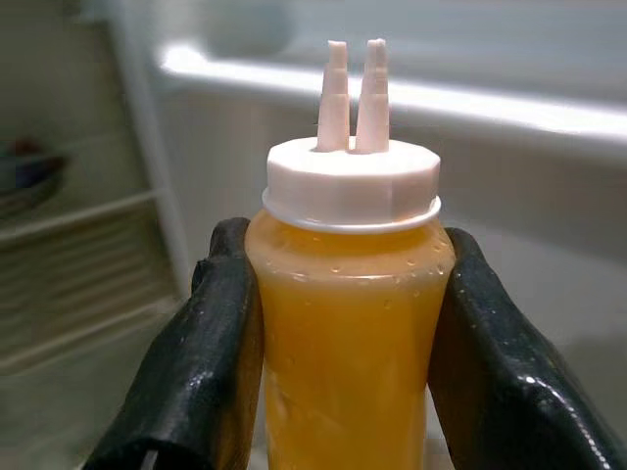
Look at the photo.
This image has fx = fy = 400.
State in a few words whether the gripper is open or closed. Closed around a bottle
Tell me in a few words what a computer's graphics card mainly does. Renders images for display
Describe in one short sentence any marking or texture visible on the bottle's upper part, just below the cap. Small clear droplets or bubbles dot the surface below the cap.
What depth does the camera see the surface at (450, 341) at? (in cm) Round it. about 7 centimeters
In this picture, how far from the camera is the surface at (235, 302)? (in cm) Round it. about 6 centimeters
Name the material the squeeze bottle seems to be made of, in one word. Plastic
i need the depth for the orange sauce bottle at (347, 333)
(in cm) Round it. about 7 centimeters
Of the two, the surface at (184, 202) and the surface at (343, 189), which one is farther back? the surface at (184, 202)
